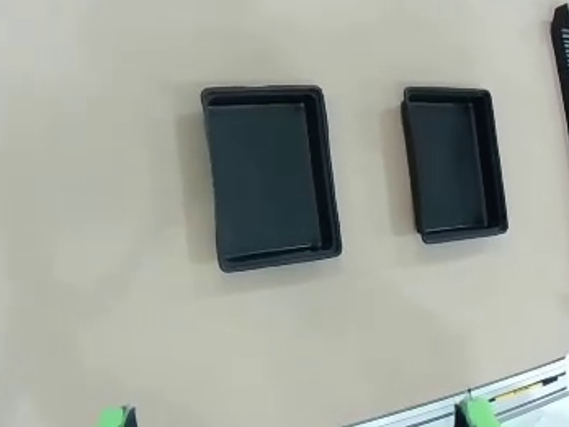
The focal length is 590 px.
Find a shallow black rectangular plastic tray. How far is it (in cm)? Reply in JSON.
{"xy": [265, 130], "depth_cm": 64.0}
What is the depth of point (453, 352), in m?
0.730
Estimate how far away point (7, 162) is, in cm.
53.8
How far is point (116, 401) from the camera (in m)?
0.573
